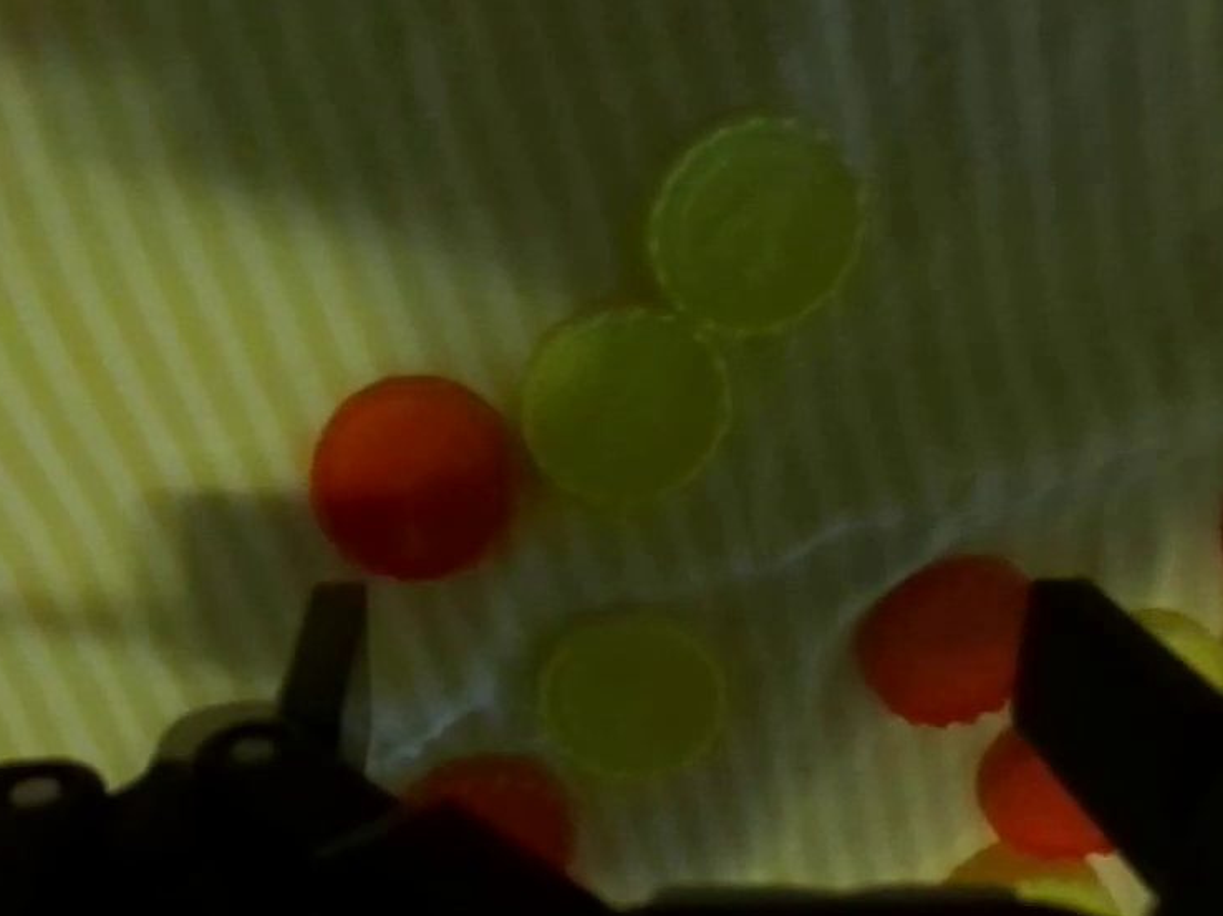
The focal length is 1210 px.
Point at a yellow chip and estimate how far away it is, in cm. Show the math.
Pixel: (635, 693)
Opposite edges: (541, 694), (723, 694)
Size in pixels = 723 - 541 = 182 px
Physical size ≈ 3.1 cm
Depth = focal length · physical size / size in pixels = 1210 · 3.1 / 182 = 20.6 cm
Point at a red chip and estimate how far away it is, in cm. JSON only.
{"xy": [947, 638], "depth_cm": 20.1}
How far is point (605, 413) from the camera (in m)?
0.181
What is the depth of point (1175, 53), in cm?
16.6
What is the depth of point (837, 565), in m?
0.196
